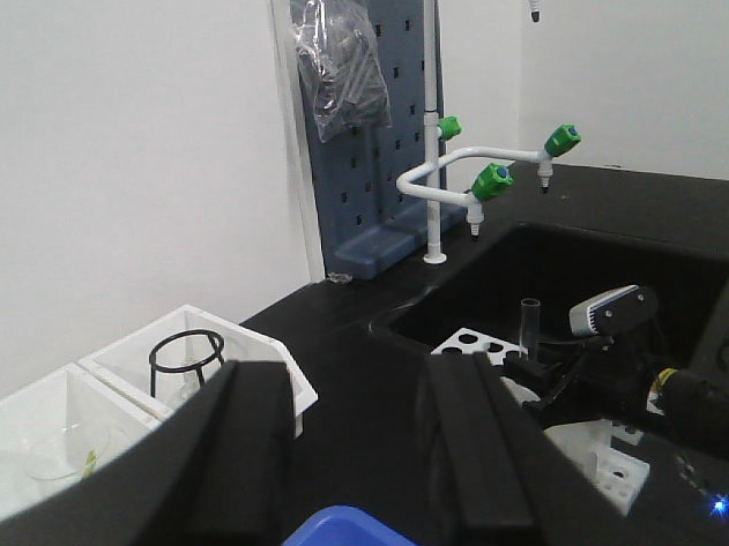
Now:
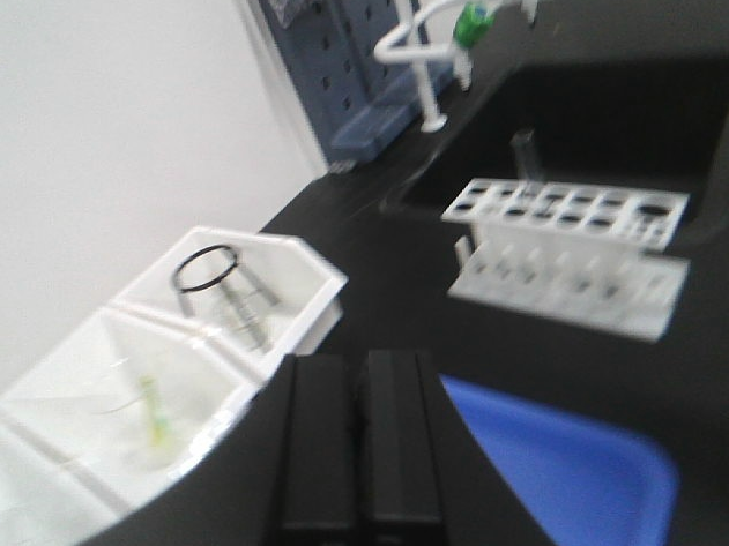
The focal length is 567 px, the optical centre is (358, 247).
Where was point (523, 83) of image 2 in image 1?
[526, 241]
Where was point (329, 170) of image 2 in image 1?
[327, 277]
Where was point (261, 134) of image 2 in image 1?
[272, 230]
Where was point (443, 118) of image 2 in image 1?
[443, 255]
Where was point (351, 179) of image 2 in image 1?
[345, 292]
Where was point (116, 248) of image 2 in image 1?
[102, 308]
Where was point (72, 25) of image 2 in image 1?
[129, 97]
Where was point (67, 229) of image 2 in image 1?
[62, 279]
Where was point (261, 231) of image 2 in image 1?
[246, 321]
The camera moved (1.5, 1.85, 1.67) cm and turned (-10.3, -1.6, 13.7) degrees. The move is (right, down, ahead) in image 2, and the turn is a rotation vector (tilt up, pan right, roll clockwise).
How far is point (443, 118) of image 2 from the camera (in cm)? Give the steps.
In image 1: (443, 255)
Lens distortion: small
With the camera's turn undone = (443, 255) rotated by (10.3, 1.6, -13.7) degrees = (448, 130)
Disparity in y = 130 - 118 = 12 px
Pixels from centre = 130 - 247 = -117 px
Depth = (focal length * move down - pixels from centre * move ahead) / disparity = (567 * 1.85 - (-117) * 1.67) / 12 = (1048.95 - (-195.39)) / 12 = 1244.34 / 12 = 103.7 cm
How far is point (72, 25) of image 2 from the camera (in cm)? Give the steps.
In image 1: (129, 97)
Lens distortion: small
With the camera's turn undone = (129, 97) rotated by (10.3, 1.6, -13.7) degrees = (92, 46)
Disparity in y = 46 - 25 = 21 px
Pixels from centre = 46 - 247 = -201 px
Depth = (focal length * move down - pixels from centre * move ahead) / disparity = (567 * 1.85 - (-201) * 1.67) / 21 = (1048.95 - (-335.67)) / 21 = 1384.62 / 21 = 65.9 cm
